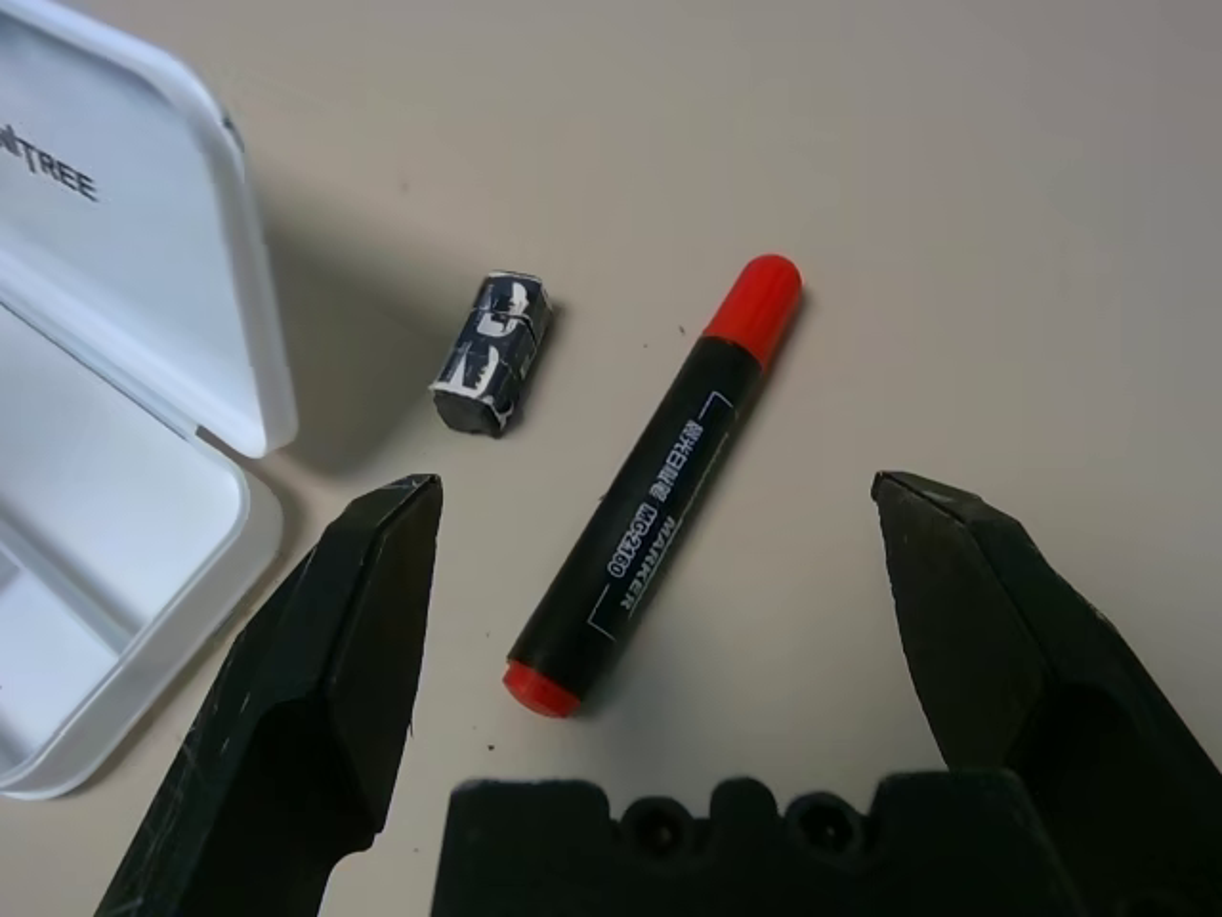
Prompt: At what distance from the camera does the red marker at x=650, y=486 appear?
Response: Its depth is about 166 millimetres.

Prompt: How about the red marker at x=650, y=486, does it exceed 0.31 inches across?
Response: Yep

